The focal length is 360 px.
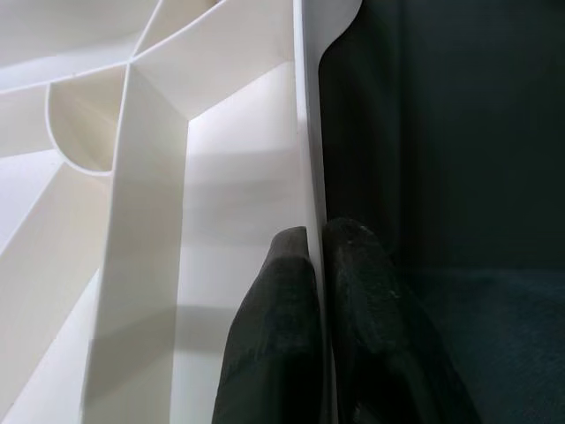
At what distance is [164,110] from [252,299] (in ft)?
0.323

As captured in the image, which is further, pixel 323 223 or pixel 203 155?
pixel 203 155

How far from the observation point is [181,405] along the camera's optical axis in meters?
0.109

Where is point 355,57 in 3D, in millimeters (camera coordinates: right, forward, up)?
(26, 135, 57)

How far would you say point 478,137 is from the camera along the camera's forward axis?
11.4 cm

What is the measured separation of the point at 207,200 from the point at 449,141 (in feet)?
0.286

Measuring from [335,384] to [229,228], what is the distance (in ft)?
0.243

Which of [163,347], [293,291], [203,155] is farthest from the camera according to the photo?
[203,155]

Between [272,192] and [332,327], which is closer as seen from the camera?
[332,327]

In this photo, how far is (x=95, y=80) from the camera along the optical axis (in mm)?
137

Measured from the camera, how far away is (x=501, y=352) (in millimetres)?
93

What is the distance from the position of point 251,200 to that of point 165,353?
0.059 m

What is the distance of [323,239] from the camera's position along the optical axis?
0.264 ft

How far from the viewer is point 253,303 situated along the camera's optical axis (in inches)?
2.64

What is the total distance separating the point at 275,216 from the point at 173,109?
0.063m

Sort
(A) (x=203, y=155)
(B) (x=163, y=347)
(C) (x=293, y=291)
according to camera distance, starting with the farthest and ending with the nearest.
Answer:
(A) (x=203, y=155)
(B) (x=163, y=347)
(C) (x=293, y=291)

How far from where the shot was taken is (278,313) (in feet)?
0.203

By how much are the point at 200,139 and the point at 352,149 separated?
0.065m

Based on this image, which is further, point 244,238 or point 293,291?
point 244,238

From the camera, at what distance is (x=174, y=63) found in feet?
0.436

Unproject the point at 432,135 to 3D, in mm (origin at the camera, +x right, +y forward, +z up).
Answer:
(48, 118, 25)

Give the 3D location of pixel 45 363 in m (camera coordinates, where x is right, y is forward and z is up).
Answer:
(-0.087, 0.130, -0.055)

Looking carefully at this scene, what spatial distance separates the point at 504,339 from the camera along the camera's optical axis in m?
0.094
